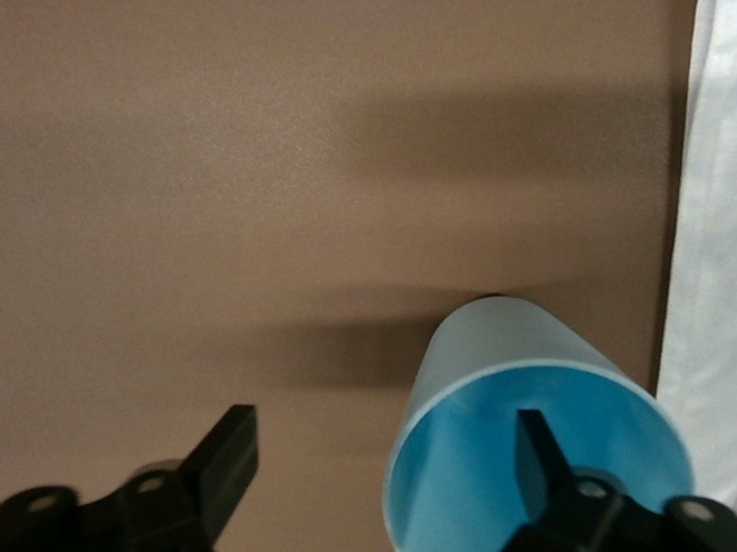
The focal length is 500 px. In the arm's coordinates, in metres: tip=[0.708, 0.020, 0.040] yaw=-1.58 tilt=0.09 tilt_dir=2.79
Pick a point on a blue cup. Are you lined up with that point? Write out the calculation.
Blue cup: at (517, 358)
Spot straight below the gripper: (395, 381)
Error right in the image ≈ 0.036 m
Error up in the image ≈ 0.043 m
Image right, in the arm's axes = (cos(yaw), sin(yaw)) = (cos(-1.58), sin(-1.58)) = (-0.009, -1.000)
Image up, in the arm's axes = (-sin(yaw), cos(yaw)) = (1.000, -0.009)
Move = error right * image right + error up * image up = 0.036 * (-0.009, -1.000) + 0.043 * (1.000, -0.009) = (0.043, -0.036) m
New position = tip + move = (0.708, 0.020) + (0.043, -0.036) = (0.751, -0.016) m
Distance to move = sqrt(0.043^2 + (-0.036)^2) = 0.056 m
Lined up (within 0.02 m)? 0.056 >= 0.02, so no
